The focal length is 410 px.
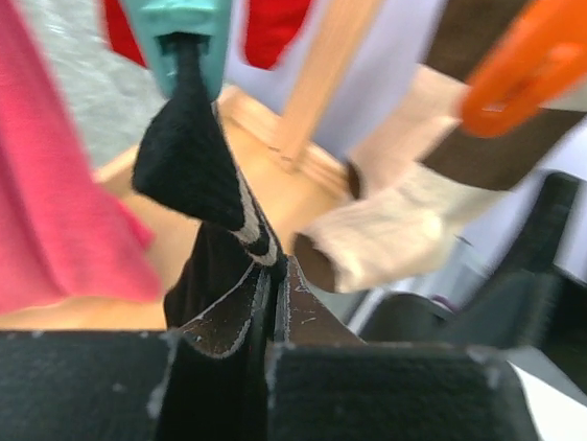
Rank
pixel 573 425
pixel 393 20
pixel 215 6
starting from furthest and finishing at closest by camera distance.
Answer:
pixel 393 20 → pixel 573 425 → pixel 215 6

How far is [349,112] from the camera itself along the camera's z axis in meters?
0.614

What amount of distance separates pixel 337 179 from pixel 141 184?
19.81 inches

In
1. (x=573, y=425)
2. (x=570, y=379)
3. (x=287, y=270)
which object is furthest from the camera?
(x=573, y=425)

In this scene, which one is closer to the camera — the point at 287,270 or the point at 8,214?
the point at 287,270

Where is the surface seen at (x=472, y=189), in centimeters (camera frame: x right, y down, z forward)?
(11.6, -2.0, 26.2)

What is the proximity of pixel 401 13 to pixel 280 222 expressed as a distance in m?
0.297

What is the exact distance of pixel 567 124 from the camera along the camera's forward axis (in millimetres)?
215

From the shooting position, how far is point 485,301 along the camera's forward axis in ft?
0.660

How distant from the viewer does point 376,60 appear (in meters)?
0.542

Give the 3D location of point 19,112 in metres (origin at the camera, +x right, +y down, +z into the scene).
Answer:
(-0.133, -0.053, 0.197)

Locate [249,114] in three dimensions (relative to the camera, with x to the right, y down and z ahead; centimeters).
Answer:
(-6.3, -15.1, 58.1)

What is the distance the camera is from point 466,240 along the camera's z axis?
2.097 feet

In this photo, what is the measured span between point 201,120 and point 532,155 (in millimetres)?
224

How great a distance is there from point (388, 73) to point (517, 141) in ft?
1.142

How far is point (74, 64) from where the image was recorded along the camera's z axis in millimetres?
569

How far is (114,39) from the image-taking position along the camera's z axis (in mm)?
384

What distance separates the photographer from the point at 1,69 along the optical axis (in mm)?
180

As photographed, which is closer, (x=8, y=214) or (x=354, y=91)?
(x=8, y=214)

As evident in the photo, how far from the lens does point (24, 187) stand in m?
0.232

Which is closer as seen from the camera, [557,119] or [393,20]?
[557,119]

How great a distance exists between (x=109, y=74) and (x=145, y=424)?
0.645 metres

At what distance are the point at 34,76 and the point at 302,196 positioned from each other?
1.317 ft
